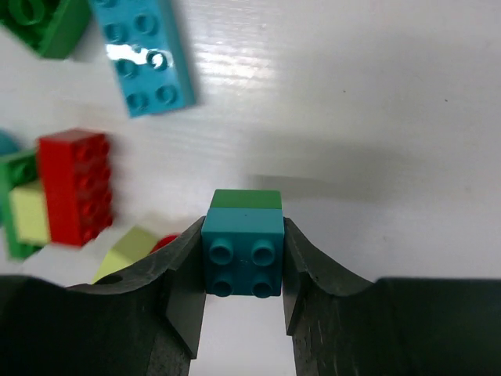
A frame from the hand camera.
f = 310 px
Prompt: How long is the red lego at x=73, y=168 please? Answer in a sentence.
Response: The maximum extent of the red lego at x=73, y=168 is roughly 2.6in.

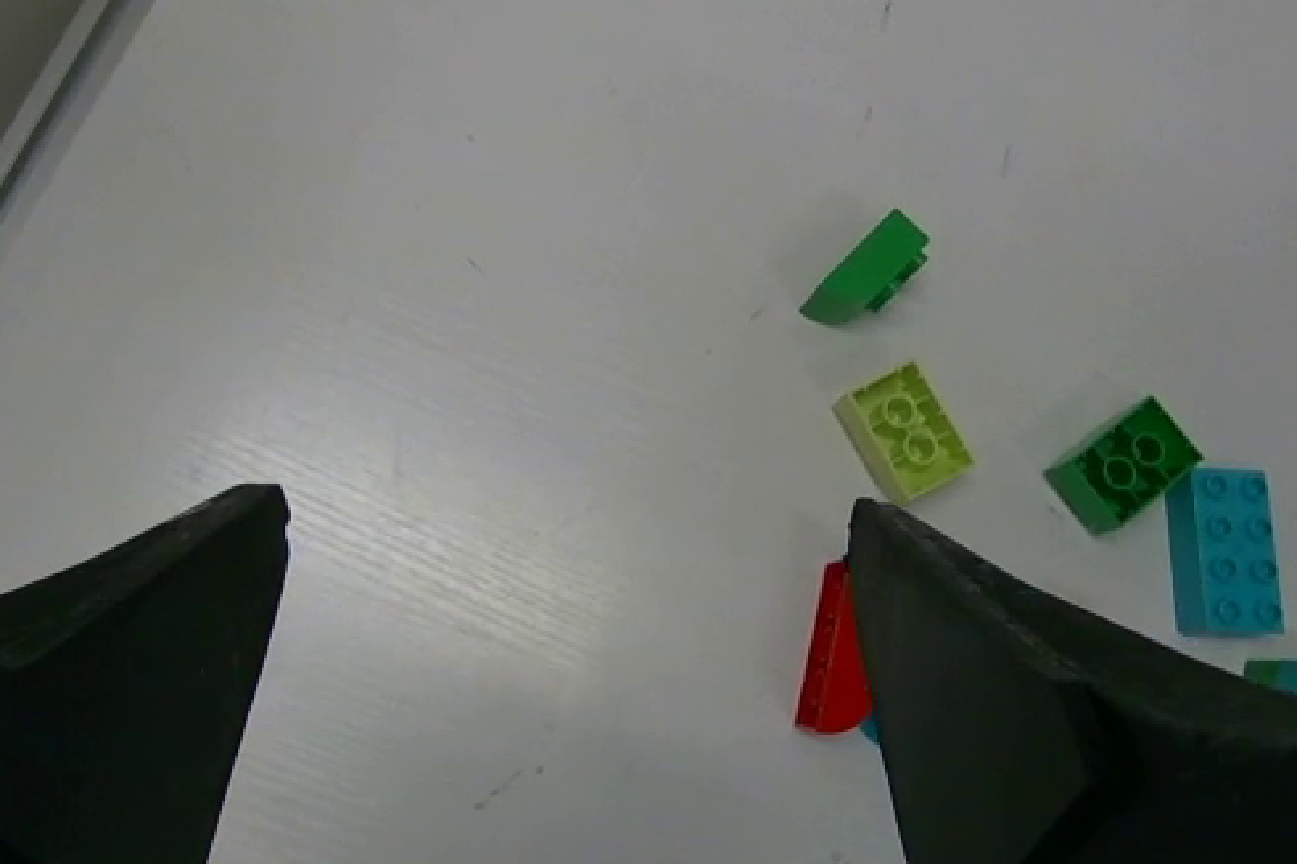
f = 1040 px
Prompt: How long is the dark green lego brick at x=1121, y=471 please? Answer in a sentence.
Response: The maximum extent of the dark green lego brick at x=1121, y=471 is roughly 2.0in.

